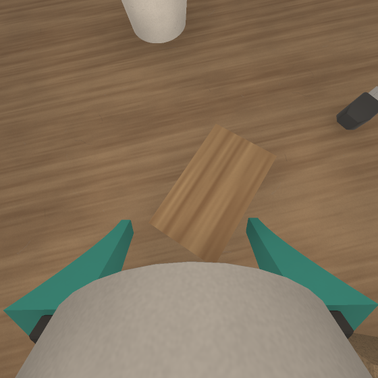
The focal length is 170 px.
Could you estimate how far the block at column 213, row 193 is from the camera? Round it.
Approximately 9 cm.
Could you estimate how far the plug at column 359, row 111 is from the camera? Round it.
Approximately 12 cm.
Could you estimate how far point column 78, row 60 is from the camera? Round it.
Approximately 15 cm.
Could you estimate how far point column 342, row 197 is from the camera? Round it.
Approximately 12 cm.
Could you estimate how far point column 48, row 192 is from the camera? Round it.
Approximately 12 cm.
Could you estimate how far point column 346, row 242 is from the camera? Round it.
Approximately 11 cm.
